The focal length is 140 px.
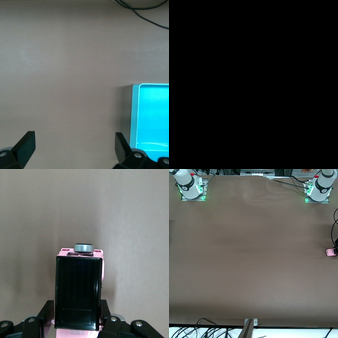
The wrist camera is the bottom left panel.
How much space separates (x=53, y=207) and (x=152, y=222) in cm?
12.2

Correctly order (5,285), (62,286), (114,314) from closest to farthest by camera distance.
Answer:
1. (62,286)
2. (114,314)
3. (5,285)

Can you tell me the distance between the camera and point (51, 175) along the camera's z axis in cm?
16.6

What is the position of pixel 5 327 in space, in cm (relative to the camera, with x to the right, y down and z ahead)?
(-6.0, 5.7, 10.2)

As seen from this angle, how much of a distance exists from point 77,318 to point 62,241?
0.296 feet

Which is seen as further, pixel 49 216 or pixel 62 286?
pixel 49 216

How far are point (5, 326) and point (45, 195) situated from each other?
0.14 m

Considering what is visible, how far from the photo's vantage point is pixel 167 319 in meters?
0.17

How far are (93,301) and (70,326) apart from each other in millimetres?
32

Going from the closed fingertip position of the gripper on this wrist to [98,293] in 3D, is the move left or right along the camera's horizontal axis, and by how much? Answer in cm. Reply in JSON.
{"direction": "right", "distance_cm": 2.2}

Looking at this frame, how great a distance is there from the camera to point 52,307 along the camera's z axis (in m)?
0.15

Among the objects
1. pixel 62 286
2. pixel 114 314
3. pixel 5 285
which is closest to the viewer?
pixel 62 286

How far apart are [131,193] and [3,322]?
18.3 centimetres

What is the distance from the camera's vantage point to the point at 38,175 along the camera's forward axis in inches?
6.58

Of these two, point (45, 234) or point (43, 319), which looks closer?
point (43, 319)

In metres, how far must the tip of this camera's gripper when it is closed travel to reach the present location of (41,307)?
0.05

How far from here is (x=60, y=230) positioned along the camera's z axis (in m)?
0.17

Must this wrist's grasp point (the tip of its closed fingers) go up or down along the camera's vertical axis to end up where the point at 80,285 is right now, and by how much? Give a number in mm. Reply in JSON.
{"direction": "up", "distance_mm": 37}

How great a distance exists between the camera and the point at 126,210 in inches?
6.47

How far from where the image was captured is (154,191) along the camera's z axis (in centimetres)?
16.2

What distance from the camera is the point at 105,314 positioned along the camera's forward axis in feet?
0.40

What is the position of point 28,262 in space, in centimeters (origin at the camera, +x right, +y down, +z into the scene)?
(-7.2, 1.2, 17.3)

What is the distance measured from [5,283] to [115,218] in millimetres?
163

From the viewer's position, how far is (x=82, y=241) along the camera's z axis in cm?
16.9

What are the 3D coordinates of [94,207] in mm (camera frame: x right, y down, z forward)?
(12, -56, 166)

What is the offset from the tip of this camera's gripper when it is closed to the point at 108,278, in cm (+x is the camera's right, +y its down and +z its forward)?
(3.9, -3.3, 0.6)
